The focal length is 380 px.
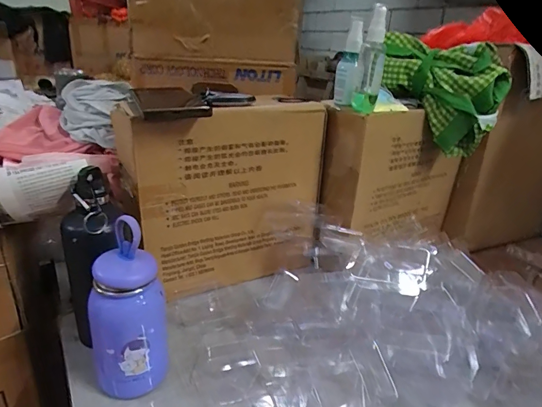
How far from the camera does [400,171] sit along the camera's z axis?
0.610m

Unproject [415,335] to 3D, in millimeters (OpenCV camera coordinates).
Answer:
(167, 153, 441)

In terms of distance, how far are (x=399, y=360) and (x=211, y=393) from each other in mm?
214

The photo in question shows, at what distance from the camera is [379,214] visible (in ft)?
2.056

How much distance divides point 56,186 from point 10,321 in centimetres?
21.8

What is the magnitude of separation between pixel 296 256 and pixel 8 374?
1.456 feet

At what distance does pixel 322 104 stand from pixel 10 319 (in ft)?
1.708

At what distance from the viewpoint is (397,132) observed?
1.883 feet

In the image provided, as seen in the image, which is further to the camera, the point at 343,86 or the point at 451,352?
the point at 343,86

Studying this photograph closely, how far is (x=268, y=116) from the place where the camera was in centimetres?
52.6

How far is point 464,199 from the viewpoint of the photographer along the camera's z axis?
0.729 metres

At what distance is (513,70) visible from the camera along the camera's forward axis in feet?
2.083

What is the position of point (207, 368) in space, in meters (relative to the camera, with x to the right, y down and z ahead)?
(-0.074, 0.193, 0.445)

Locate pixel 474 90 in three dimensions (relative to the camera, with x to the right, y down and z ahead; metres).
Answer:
(0.298, -0.166, 0.559)

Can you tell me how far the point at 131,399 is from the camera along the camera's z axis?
409 millimetres

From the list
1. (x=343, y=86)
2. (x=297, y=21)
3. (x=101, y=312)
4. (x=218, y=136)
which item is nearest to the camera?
(x=101, y=312)

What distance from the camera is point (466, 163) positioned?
0.707m

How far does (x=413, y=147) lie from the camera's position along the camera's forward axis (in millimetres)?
609

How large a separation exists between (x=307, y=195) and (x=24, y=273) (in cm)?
53.6

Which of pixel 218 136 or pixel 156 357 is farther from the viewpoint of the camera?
pixel 218 136

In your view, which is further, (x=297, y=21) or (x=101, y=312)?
(x=297, y=21)

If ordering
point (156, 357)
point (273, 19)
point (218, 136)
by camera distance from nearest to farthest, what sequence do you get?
point (156, 357)
point (218, 136)
point (273, 19)

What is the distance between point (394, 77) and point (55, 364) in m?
0.992
